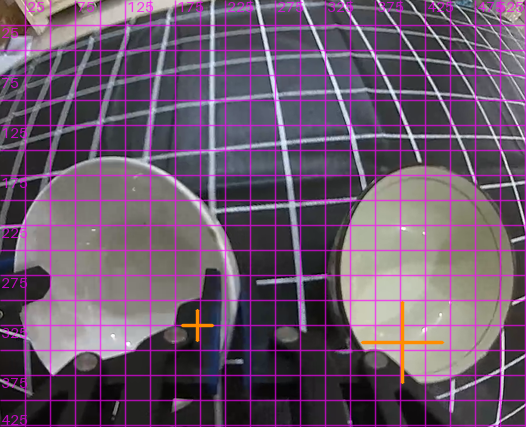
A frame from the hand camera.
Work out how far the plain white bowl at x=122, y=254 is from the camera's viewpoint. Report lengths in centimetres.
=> approx. 15 cm
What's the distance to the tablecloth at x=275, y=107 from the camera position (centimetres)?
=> approx. 22 cm
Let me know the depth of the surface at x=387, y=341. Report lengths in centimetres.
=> approx. 14 cm
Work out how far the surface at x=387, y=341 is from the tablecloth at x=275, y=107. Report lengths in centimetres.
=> approx. 18 cm
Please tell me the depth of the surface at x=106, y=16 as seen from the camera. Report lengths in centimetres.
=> approx. 100 cm
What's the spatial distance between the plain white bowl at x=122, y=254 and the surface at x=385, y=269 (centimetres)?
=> approx. 16 cm
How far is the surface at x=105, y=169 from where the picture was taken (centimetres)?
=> approx. 11 cm
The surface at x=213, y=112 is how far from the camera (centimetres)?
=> approx. 22 cm
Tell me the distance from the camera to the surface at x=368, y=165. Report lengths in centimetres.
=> approx. 20 cm
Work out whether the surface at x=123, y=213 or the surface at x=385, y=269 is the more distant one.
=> the surface at x=385, y=269
